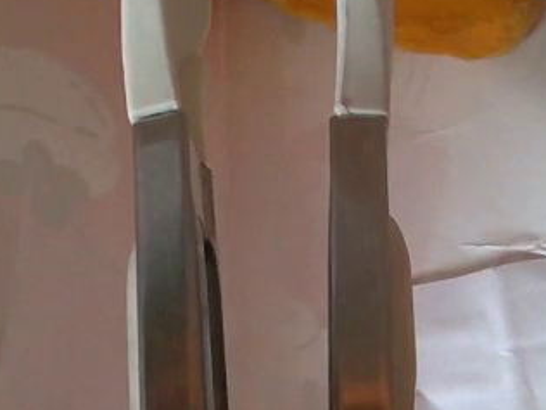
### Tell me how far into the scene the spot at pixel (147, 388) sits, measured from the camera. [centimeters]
8 centimeters

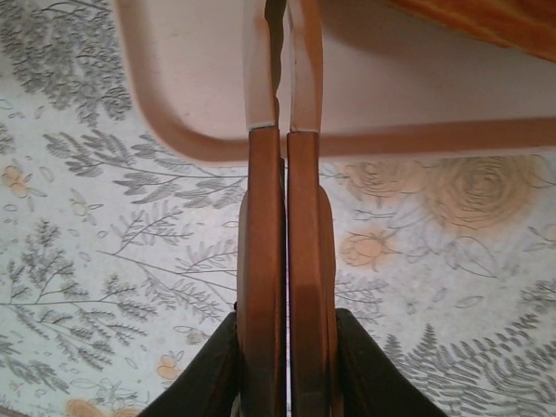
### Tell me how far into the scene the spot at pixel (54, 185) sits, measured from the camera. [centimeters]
19 centimeters

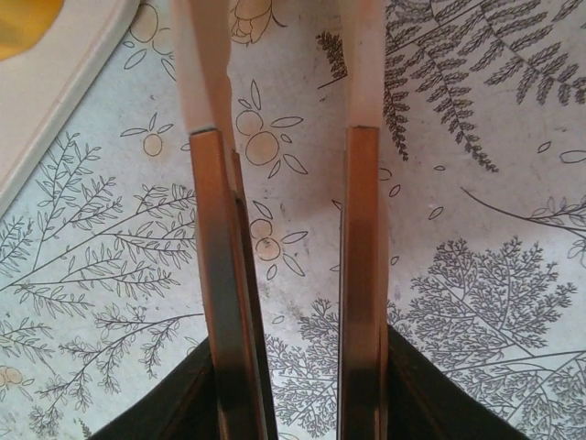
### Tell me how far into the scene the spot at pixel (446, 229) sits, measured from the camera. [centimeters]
12 centimeters

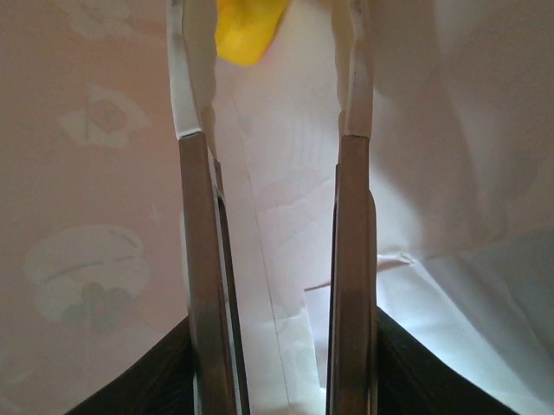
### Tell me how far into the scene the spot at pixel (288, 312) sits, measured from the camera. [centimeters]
23 centimeters

